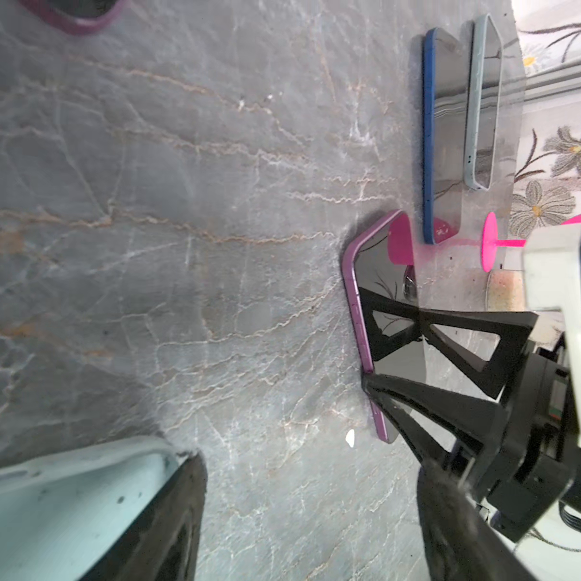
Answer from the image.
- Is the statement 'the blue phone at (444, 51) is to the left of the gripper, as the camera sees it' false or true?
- False
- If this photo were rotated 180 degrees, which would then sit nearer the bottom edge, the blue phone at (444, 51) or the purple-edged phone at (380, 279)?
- The blue phone
